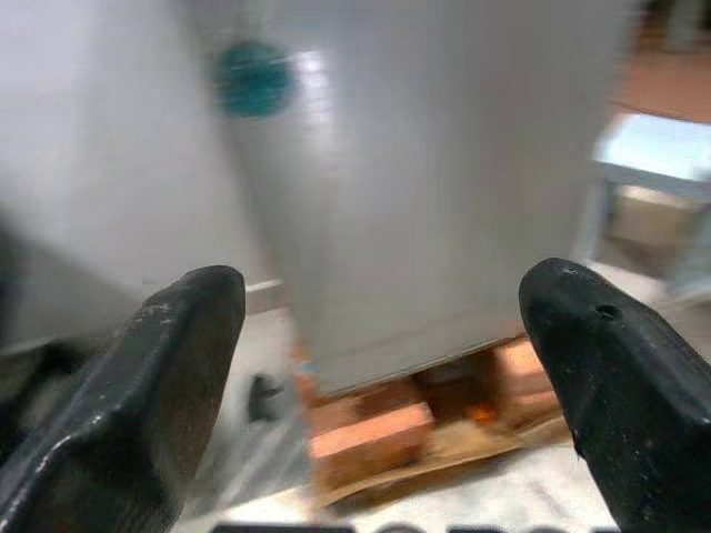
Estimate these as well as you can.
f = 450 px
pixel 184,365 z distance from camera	6.8 centimeters
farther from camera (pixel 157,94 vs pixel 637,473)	pixel 157,94
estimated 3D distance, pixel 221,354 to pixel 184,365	2.0 centimeters
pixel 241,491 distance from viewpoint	87.3 centimeters
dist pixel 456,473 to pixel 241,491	41.5 centimeters
